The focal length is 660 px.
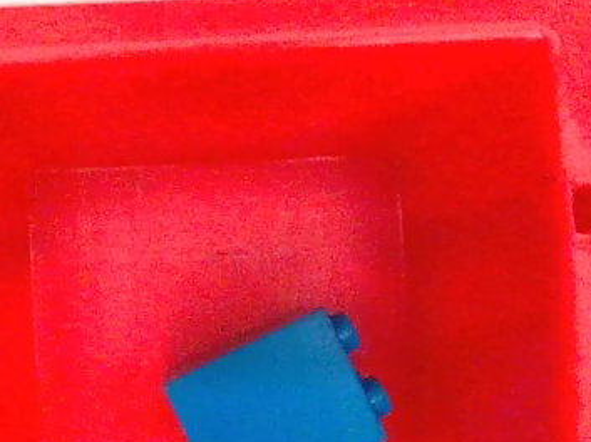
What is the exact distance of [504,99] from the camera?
0.371 feet

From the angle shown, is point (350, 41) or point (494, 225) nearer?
point (350, 41)

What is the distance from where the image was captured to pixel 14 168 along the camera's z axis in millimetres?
151

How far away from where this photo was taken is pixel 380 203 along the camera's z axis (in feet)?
0.571

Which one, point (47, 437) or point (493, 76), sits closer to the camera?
point (493, 76)

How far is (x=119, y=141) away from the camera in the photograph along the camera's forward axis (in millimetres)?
141

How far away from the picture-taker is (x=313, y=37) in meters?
0.100

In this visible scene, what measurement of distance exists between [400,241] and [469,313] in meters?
0.042

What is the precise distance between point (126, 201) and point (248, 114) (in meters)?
0.053

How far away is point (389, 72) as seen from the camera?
4.40 inches

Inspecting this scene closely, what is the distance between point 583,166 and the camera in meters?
0.102

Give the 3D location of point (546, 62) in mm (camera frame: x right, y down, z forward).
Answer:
(36, -23, 104)

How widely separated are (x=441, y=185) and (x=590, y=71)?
0.046 m

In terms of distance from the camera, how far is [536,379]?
107 mm

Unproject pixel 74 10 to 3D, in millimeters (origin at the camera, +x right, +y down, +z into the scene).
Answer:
(-32, -31, 96)

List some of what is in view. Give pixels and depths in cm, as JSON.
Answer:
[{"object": "red tray", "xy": [169, 27], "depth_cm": 9.8}]

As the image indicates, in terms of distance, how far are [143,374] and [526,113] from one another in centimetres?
10.7

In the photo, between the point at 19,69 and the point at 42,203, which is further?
the point at 42,203
